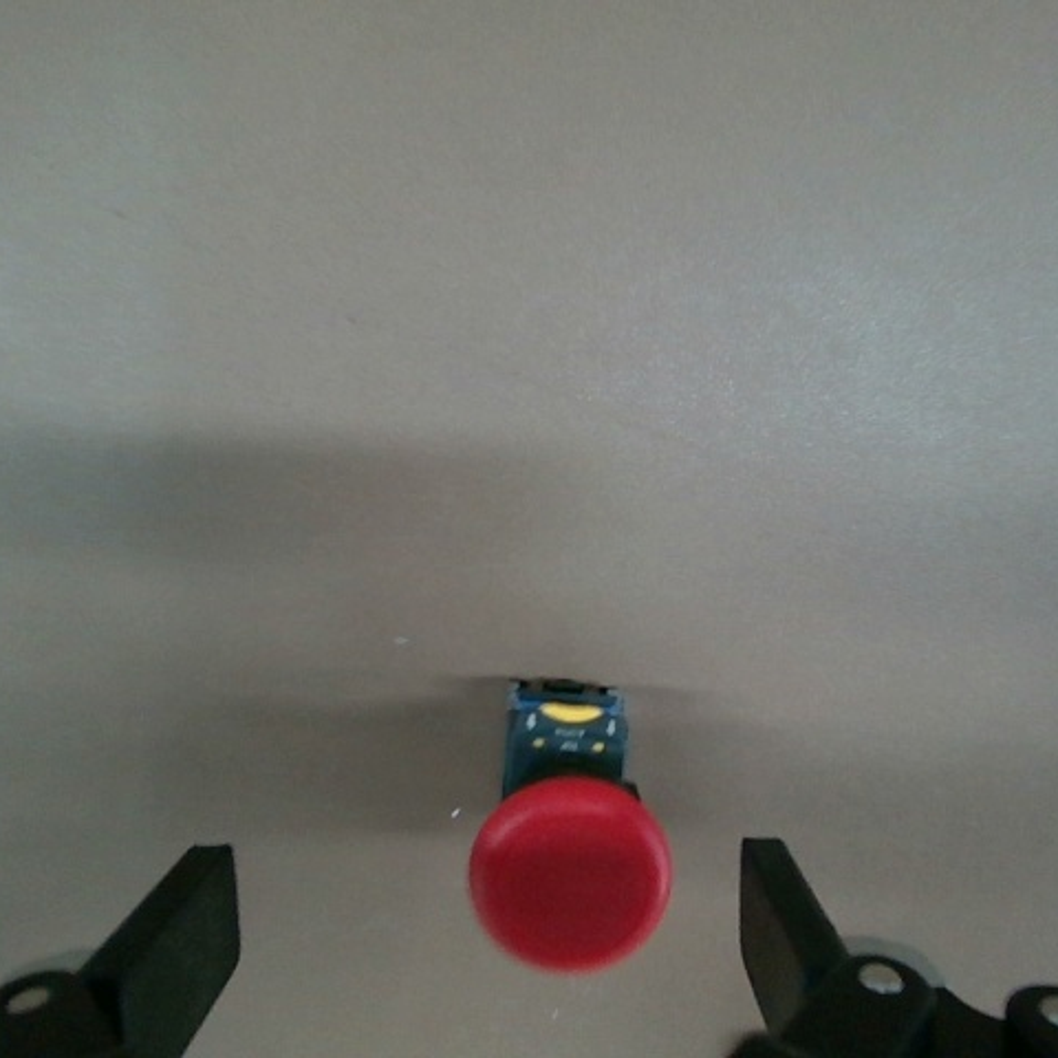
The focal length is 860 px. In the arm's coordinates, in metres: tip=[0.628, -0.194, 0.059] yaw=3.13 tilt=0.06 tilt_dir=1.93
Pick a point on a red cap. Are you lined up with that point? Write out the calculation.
Red cap: at (571, 871)
Spot straight below the gripper: (493, 861)
Error right in the image ≈ 0.015 m
Error up in the image ≈ -0.003 m
Image right, in the arm's axes = (cos(yaw), sin(yaw)) = (cos(3.13), sin(3.13)) = (-1.000, 0.012)
Image up, in the arm's axes = (-sin(yaw), cos(yaw)) = (-0.012, -1.000)
Move = error right × image right + error up × image up = 0.015 × (-1.000, 0.012) + (-0.003) × (-0.012, -1.000) = (-0.015, 0.003) m
Target = tip + move = (0.628, -0.194) + (-0.015, 0.003) = (0.613, -0.191) m
Distance to move = √((-0.015)² + 0.003²) = 0.015 m
Lined up (within 0.02 m)? 0.015 < 0.02, so yes
